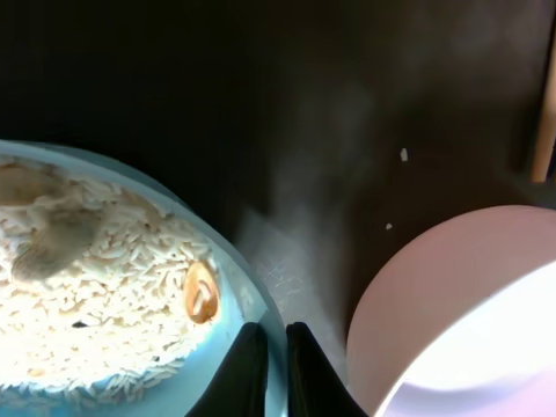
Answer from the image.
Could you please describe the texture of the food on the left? Grainy, like loose rice
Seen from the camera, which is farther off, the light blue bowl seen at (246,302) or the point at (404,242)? The point at (404,242).
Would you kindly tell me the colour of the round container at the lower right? Its outside is pale pink.
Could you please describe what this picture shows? A dark gripper is at the rim of a light blue bowl holding rice-like grains and a few larger pieces, with a pale pink container to the right on a dark surface and part of a thin brown object at the right edge.
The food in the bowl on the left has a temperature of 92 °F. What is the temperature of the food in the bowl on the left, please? The temperature of the food is 92 °F.
